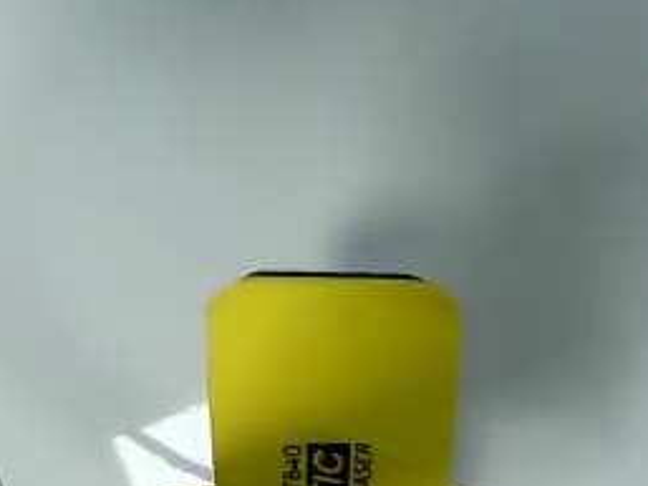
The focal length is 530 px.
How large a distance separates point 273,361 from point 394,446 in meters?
0.028

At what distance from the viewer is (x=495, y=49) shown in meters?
0.195

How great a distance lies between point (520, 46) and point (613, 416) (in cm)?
15.0

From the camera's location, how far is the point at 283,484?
9.4cm

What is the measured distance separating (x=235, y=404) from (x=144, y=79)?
6.10 inches

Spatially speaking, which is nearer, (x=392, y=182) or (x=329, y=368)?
(x=329, y=368)

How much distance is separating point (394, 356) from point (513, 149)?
123mm

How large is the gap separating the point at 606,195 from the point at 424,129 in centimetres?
7.5

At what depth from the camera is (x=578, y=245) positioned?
0.182 m

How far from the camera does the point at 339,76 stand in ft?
0.645

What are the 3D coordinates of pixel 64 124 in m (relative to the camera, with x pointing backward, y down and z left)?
(-0.201, -0.051, 0.109)

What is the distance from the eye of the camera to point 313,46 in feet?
0.653

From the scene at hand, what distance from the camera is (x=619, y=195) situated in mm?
184

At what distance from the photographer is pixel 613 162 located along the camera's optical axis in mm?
186

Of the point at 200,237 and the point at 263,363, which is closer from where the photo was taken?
the point at 263,363

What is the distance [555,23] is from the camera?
19.6 cm

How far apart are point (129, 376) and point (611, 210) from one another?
0.193 meters

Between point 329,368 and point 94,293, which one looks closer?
point 329,368

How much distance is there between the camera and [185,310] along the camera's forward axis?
187mm

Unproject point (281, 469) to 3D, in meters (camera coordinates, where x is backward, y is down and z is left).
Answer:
(-0.094, 0.043, 0.008)

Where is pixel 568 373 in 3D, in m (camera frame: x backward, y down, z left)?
(-0.176, 0.047, -0.090)
